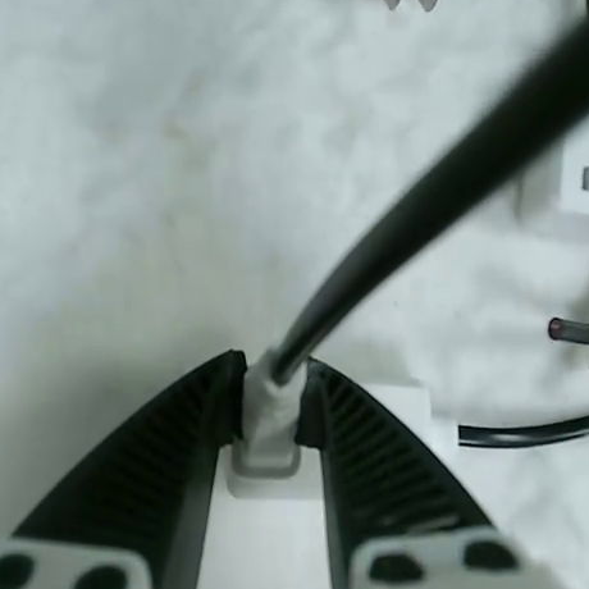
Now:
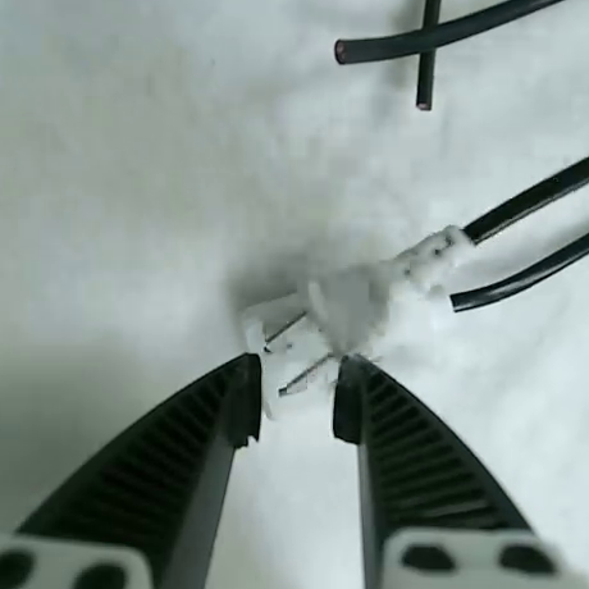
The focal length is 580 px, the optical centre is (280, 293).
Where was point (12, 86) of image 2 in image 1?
[187, 205]
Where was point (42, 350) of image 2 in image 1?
hidden
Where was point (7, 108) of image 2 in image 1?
[173, 224]
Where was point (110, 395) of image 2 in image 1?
hidden
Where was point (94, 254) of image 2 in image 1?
hidden
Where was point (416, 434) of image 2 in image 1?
on the gripper
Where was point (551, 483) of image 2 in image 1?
out of view
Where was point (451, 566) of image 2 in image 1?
on the gripper
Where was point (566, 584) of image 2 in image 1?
on the gripper
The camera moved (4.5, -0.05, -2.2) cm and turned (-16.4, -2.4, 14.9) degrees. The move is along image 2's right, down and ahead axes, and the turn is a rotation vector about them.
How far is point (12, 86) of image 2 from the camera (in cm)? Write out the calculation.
Match in image 1: (187, 205)
Lens distortion: small
With the camera's turn undone = (187, 205) rotated by (16.4, 2.4, -14.9) degrees = (161, 53)
Parallax in x = 161 − 12 = 149 px
Pixels from centre = 161 − 280 = -119 px
Depth = (focal length × move right − pixels from centre × move ahead) ÷ parallax = (580 × 4.5 − (-119) × (-2.2)) ÷ 149 = (2610 − 261.8) ÷ 149 = 2348.2 ÷ 149 = 15.8 cm
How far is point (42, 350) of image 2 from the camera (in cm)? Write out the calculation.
Match in image 1: hidden, so can't triangulate
Depth by eye ≈ 17.3 cm
